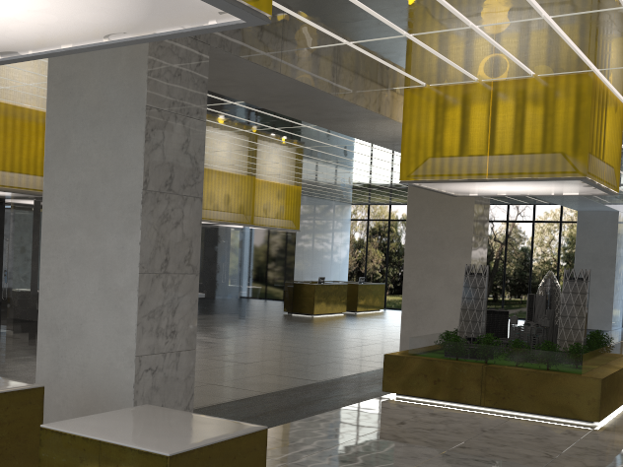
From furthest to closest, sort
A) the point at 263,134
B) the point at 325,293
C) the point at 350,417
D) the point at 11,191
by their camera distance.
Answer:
the point at 325,293, the point at 263,134, the point at 11,191, the point at 350,417

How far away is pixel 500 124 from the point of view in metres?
16.3

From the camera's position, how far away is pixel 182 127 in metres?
10.7

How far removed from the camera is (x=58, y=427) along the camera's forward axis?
21.4 ft

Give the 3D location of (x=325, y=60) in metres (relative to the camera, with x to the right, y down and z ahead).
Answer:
(0.19, -2.81, 14.49)

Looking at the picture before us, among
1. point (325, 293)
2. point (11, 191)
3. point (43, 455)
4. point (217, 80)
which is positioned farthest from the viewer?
point (325, 293)

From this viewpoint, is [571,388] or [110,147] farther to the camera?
[571,388]

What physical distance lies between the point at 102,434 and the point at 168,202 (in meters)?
4.49

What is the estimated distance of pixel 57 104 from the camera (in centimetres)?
1056

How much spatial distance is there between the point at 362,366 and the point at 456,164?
23.4 ft

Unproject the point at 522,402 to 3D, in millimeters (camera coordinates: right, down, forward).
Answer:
(3563, 3003, 16284)

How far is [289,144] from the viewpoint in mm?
25127

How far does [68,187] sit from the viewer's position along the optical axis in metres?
10.4

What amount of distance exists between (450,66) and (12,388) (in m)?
9.79

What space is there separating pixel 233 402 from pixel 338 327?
1935 cm

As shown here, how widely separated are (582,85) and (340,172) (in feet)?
57.8

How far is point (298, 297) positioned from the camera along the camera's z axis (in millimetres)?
40387

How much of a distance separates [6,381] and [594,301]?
37.9 meters

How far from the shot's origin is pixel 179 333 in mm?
10753

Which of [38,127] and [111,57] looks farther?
[38,127]

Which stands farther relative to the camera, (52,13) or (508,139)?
(508,139)

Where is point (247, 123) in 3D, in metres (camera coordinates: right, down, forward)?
(-1.56, -2.71, 21.30)

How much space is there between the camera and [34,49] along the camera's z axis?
6.27 metres
